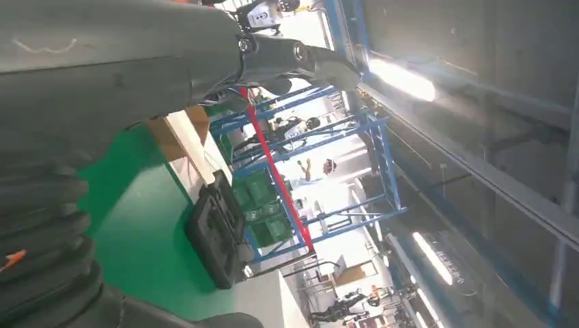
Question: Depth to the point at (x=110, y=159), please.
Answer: Estimated at 24.3 in.

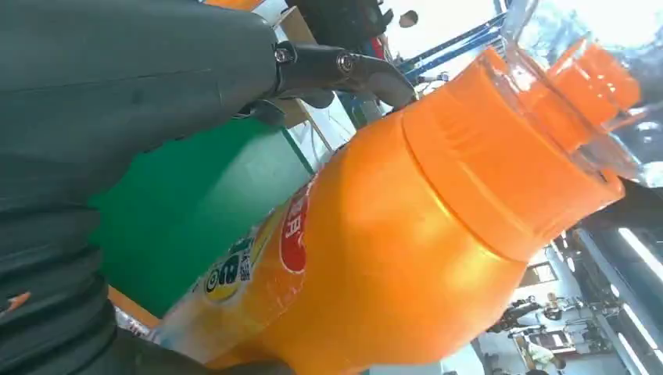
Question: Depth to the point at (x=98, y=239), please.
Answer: Estimated at 12.6 in.

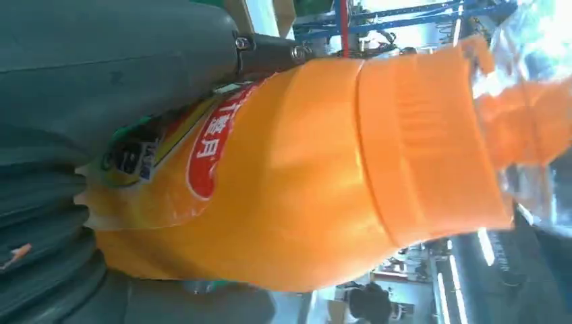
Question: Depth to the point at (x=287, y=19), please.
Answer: Estimated at 34.3 in.

